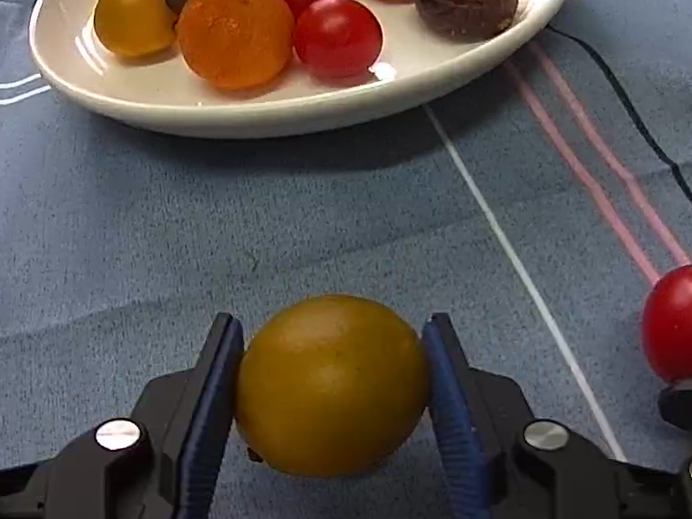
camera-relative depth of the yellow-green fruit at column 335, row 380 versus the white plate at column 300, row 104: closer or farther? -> closer
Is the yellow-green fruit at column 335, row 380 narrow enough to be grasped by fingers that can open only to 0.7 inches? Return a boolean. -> false
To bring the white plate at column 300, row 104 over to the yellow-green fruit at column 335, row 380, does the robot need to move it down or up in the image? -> down
